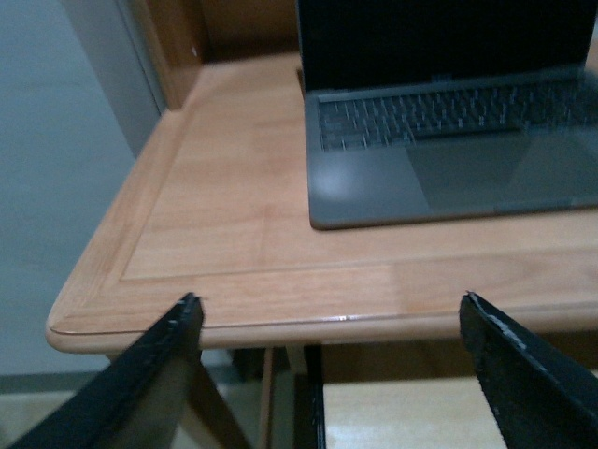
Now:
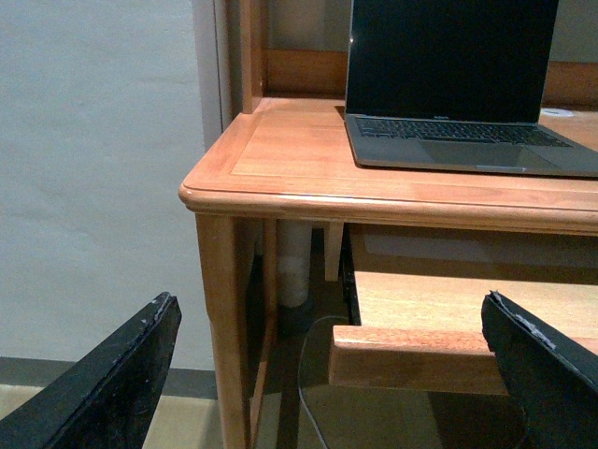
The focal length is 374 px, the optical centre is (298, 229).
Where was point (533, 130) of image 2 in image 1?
[580, 87]
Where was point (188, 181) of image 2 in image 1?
[54, 315]
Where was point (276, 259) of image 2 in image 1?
hidden
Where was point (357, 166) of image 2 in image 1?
[313, 226]
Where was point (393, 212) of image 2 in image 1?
[364, 339]
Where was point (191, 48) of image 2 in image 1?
[66, 35]
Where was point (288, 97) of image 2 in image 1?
[235, 61]
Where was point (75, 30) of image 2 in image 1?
out of view
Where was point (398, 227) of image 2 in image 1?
hidden
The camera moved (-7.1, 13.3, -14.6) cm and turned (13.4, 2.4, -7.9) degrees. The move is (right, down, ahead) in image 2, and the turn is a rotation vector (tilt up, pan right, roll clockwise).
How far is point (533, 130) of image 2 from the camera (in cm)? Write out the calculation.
In image 1: (580, 87)
Lens distortion: small
With the camera's turn undone = (580, 87) rotated by (-13.4, -2.4, 7.9) degrees = (554, 218)
Parallax in y = 218 - 130 = 88 px
Pixels from centre = 218 - 229 = -11 px
Depth = (focal length * move down - pixels from centre * move ahead) / parallax = (374 * 13.3 - (-11) * (-14.6)) / 88 = (4974.2 - 160.6) / 88 = 4813.6 / 88 = 54.7 cm
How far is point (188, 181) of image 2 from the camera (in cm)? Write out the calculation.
In image 1: (54, 315)
Lens distortion: small
With the camera's turn undone = (54, 315) rotated by (-13.4, -2.4, 7.9) degrees = (-6, 377)
Parallax in y = 377 - 181 = 196 px
Pixels from centre = 377 - 229 = 148 px
Depth = (focal length * move down - pixels from centre * move ahead) / parallax = (374 * 13.3 - 148 * (-14.6)) / 196 = (4974.2 - (-2160.8)) / 196 = 7135 / 196 = 36.4 cm
